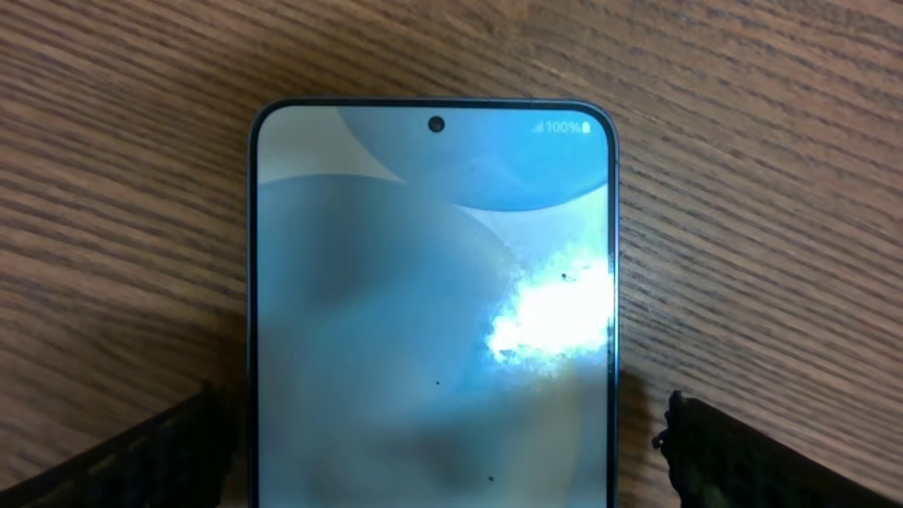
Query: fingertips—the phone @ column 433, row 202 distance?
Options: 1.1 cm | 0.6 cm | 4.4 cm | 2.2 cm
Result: 4.4 cm
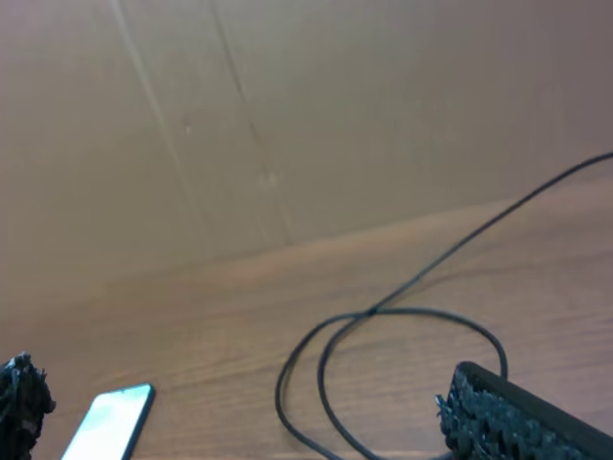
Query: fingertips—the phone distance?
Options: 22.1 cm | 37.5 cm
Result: 37.5 cm
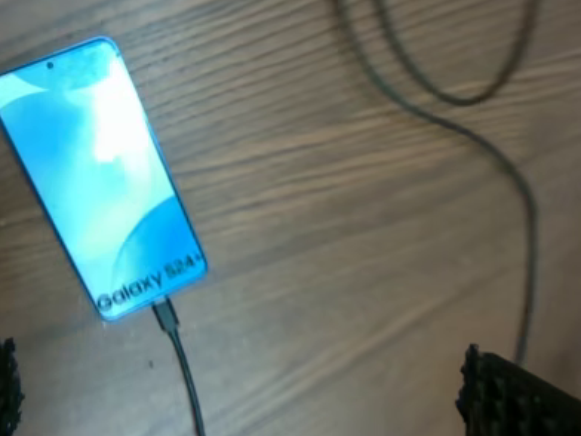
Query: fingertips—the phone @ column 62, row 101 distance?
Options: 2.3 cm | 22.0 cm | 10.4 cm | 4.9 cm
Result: 22.0 cm
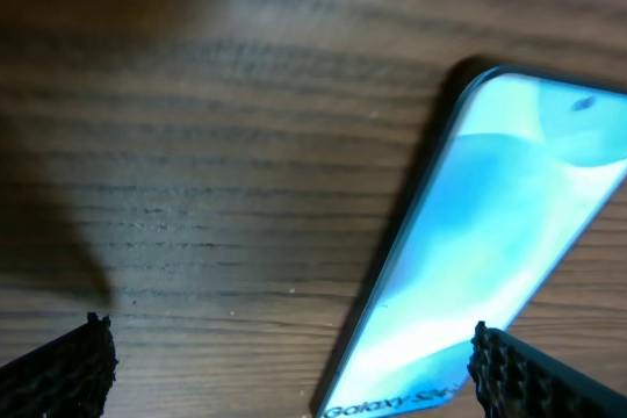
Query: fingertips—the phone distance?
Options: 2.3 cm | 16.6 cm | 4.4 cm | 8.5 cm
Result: 8.5 cm
